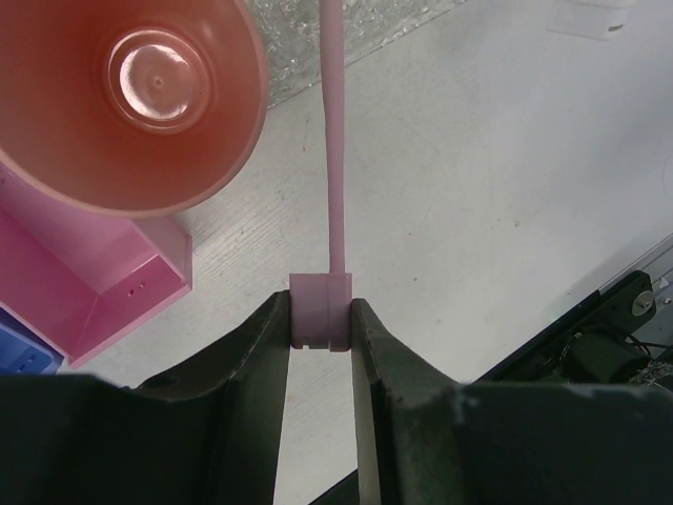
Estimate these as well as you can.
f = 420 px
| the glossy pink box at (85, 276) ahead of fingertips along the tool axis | 7.3 cm |
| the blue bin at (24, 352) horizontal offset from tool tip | left 19.4 cm |
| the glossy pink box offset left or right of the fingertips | left 15.6 cm |
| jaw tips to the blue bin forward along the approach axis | 3.4 cm |
